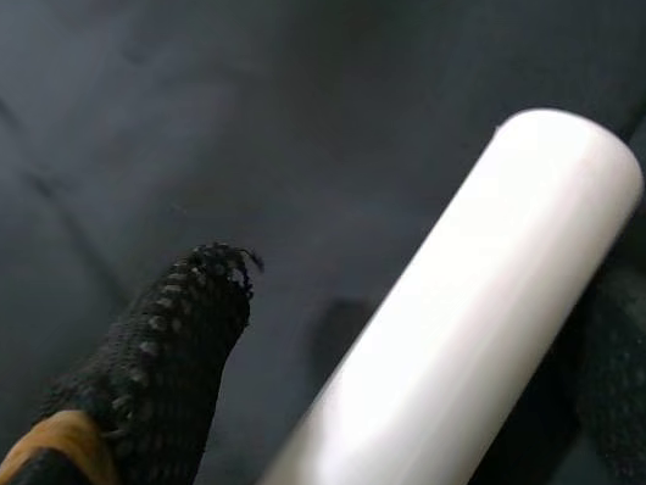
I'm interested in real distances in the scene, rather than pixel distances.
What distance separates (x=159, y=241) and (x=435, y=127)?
9.3cm

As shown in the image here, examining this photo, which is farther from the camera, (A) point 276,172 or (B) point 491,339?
(A) point 276,172

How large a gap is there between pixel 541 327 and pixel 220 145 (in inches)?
4.66

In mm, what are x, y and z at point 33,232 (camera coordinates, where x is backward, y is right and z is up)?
(-177, -102, 4)

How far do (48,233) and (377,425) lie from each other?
144 millimetres

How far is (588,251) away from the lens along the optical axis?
80mm

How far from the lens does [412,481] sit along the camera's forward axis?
0.075m

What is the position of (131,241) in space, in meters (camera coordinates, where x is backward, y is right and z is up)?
(-0.164, -0.063, 0.000)

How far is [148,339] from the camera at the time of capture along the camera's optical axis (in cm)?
6.7

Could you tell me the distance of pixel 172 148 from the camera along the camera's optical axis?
0.170 meters

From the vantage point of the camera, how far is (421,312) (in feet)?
0.272

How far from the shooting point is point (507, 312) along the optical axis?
7.8 centimetres

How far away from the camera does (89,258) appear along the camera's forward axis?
0.541 feet

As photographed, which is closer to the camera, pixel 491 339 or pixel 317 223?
pixel 491 339

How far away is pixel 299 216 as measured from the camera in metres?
0.142

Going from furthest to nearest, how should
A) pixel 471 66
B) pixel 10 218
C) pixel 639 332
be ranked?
pixel 10 218
pixel 471 66
pixel 639 332

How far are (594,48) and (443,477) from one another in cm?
10.7

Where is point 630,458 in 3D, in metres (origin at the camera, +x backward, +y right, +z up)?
(-0.068, 0.044, -0.031)

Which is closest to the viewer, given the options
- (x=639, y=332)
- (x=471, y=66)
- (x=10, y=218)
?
(x=639, y=332)

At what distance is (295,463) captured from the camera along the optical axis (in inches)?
3.07
